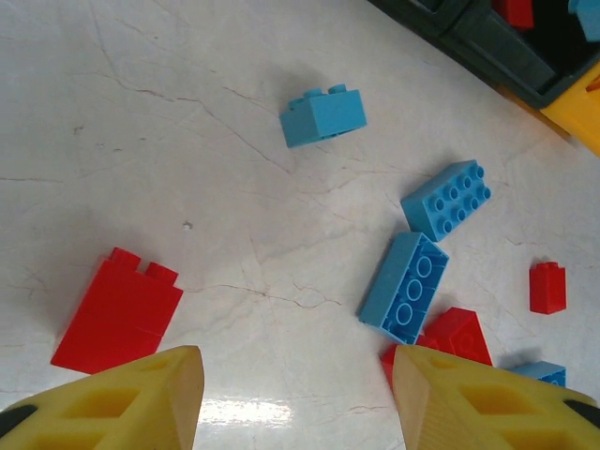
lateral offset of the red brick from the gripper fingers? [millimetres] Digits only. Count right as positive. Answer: -65
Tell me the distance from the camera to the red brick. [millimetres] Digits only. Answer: 132
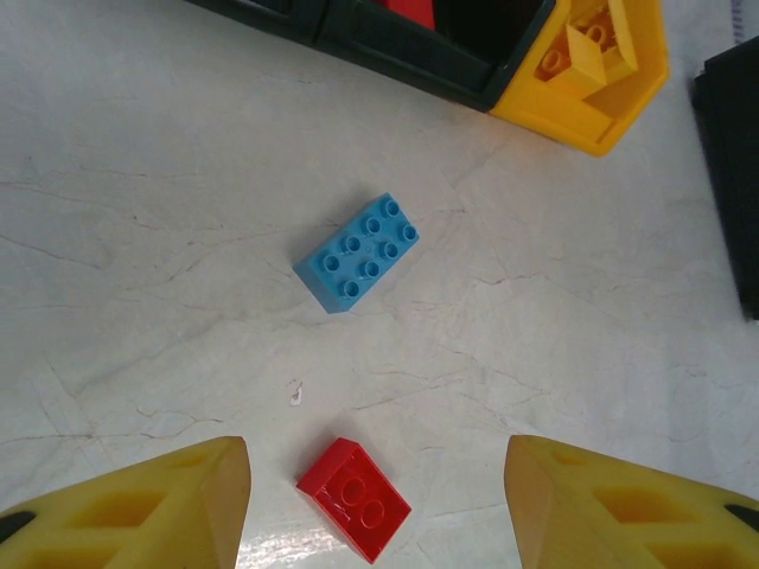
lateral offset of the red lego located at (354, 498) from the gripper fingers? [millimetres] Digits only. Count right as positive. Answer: -9
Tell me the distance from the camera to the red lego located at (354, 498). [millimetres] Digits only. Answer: 217
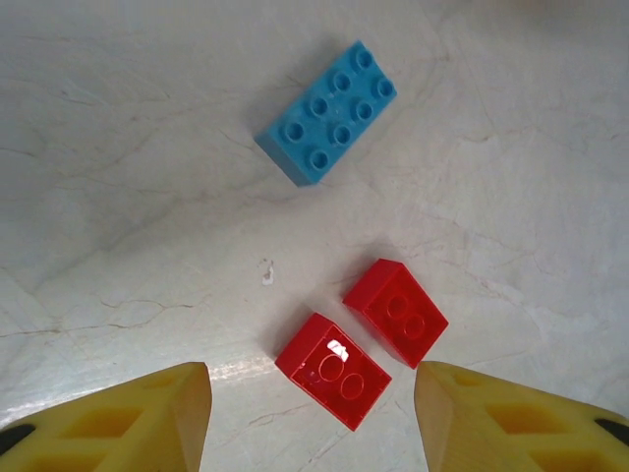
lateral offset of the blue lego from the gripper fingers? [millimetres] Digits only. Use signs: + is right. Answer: 9
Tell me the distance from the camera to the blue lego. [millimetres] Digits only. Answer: 170
